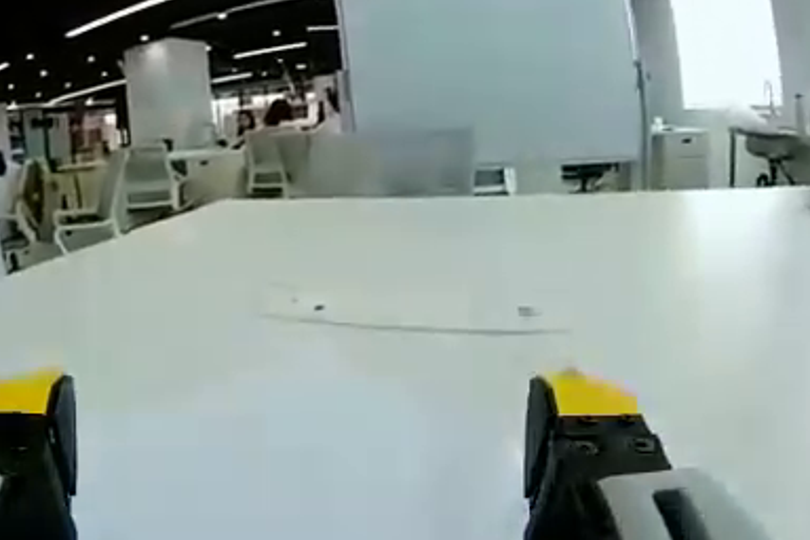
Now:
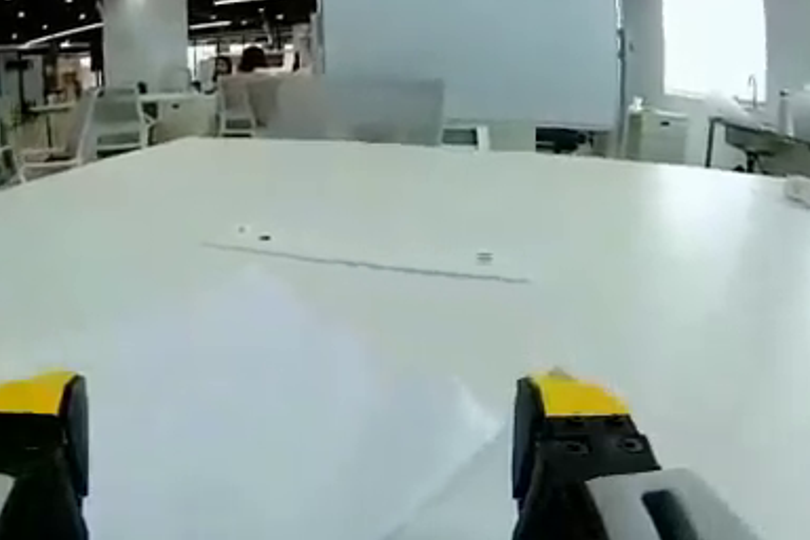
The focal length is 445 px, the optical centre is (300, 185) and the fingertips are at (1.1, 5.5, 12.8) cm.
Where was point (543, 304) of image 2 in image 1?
[581, 351]
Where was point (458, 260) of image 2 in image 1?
[500, 316]
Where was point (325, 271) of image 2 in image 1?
[370, 336]
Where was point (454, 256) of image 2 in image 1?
[495, 312]
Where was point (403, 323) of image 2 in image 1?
[452, 383]
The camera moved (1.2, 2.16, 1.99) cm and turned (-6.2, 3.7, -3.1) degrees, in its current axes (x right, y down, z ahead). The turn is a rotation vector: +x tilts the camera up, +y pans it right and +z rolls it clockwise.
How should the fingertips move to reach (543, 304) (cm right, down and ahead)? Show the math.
In image 1: (581, 351)
Lens distortion: too large to triangulate
Depth by eye ~ 27.3 cm
Right of the camera ~ 17.2 cm
Down from the camera ~ 8.5 cm
Offset = (right, down, depth) - fingertips = (17.2, 8.5, 27.3) - (1.1, 5.5, 12.8) = (16.1, 3.0, 14.5) cm
Between the fingers? no
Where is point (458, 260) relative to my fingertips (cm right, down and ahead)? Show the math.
In image 1: (500, 316)
Lens distortion: too large to triangulate
Depth by eye ~ 35.5 cm
Right of the camera ~ 13.4 cm
Down from the camera ~ 6.4 cm
Offset = (right, down, depth) - fingertips = (13.4, 6.4, 35.5) - (1.1, 5.5, 12.8) = (12.3, 0.9, 22.7) cm
Between the fingers? no
